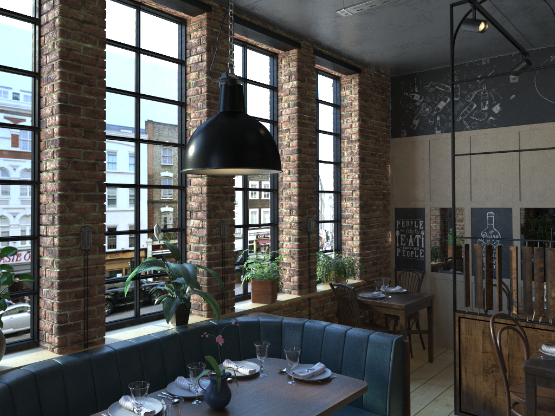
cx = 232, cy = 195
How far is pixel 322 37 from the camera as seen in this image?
15.3 feet

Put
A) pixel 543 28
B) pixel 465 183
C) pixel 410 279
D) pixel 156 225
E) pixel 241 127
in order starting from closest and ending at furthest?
1. pixel 241 127
2. pixel 156 225
3. pixel 543 28
4. pixel 465 183
5. pixel 410 279

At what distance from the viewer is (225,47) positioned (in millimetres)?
3877

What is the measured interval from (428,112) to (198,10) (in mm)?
3382

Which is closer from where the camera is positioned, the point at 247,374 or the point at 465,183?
the point at 247,374

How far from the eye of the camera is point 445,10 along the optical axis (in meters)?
4.01

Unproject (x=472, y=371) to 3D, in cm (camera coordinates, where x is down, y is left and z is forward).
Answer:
(139, -189, 375)

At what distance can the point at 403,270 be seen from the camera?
19.0 feet

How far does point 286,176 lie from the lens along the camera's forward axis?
4693 mm

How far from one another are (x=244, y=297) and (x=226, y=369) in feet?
4.61

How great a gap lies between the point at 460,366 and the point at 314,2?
315 cm

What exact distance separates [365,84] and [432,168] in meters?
1.29

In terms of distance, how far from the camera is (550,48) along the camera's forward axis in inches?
194

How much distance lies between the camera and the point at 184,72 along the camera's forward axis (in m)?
3.88

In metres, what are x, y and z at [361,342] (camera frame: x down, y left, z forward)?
(0.99, -0.87, 3.20)

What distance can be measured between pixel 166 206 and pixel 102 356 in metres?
1.31

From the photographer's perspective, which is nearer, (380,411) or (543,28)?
(380,411)

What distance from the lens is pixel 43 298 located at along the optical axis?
2.96 meters

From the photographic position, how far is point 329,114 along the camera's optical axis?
558 cm

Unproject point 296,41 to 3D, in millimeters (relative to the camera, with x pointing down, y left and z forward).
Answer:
(-1486, -613, 4598)

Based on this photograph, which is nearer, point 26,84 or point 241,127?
point 241,127

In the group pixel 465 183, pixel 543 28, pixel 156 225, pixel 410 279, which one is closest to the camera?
pixel 156 225

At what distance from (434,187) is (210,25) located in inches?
137
